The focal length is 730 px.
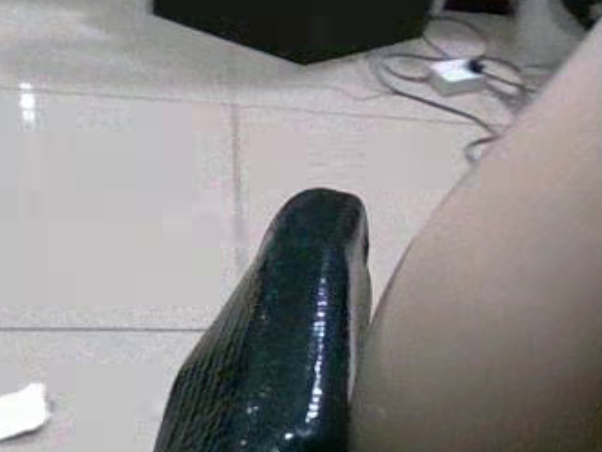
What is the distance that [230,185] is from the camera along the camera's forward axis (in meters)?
1.058

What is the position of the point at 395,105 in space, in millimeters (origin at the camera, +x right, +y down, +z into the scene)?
(167, -212, 1266)

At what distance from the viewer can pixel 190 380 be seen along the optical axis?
6.5cm

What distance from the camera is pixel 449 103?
1.295 metres

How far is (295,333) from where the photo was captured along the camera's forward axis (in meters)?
0.061

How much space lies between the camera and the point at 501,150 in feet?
0.227

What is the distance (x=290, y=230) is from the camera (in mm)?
82

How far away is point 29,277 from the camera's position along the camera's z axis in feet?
2.983

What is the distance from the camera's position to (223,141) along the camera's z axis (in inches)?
44.39

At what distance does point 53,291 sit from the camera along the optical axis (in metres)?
0.899

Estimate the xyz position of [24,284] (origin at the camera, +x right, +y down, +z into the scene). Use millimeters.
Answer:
(-323, 67, 900)
